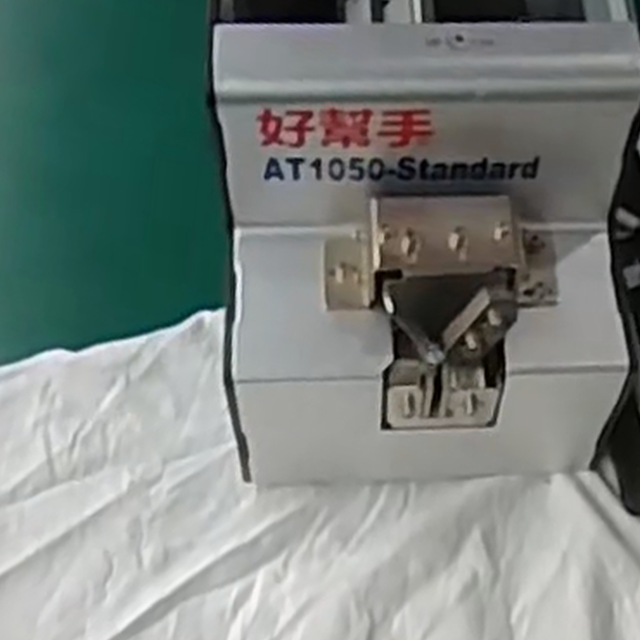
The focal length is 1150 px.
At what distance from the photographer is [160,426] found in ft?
1.40

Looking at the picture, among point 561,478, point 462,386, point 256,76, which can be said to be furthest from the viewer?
point 561,478

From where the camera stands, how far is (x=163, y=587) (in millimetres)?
393

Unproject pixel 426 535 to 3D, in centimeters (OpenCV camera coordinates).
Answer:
(3.7, 7.5, 39.5)

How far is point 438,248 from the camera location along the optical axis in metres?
0.34

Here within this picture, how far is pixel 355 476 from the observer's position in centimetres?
41.2

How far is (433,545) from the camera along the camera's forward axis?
0.39 m

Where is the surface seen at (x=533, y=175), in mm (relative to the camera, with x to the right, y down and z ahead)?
(66, -45, 353)

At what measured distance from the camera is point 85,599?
0.39 m

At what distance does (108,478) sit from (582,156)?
20.1 centimetres

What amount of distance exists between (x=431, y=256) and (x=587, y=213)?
0.06 metres

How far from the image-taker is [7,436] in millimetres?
428

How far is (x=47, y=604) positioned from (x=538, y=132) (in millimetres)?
224

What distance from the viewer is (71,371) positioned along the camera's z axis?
0.44 metres

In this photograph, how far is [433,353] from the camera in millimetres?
356

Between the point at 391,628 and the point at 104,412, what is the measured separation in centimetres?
13.3

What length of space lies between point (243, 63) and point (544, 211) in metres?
0.11

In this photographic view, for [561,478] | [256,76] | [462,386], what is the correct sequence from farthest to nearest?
[561,478] > [462,386] > [256,76]

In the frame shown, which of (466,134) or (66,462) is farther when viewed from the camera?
(66,462)

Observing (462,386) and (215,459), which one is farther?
(215,459)

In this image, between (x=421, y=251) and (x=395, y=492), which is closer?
(x=421, y=251)

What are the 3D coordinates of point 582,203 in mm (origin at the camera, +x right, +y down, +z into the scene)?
(84, -37, 364)
